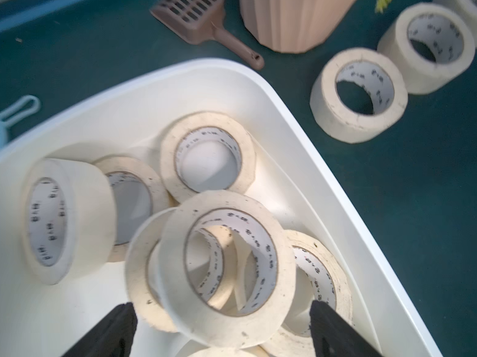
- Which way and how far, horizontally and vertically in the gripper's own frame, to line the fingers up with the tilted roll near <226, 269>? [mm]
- 3 millimetres right; 90 millimetres down
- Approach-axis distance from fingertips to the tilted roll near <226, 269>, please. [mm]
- Approx. 94 millimetres
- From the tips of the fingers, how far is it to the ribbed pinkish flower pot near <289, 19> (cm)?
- Approx. 30.1 centimetres
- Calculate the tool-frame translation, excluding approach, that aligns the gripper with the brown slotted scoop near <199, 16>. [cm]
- 3.5 centimetres left; 15.4 centimetres up
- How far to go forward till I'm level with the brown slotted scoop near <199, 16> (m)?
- Approx. 0.306 metres
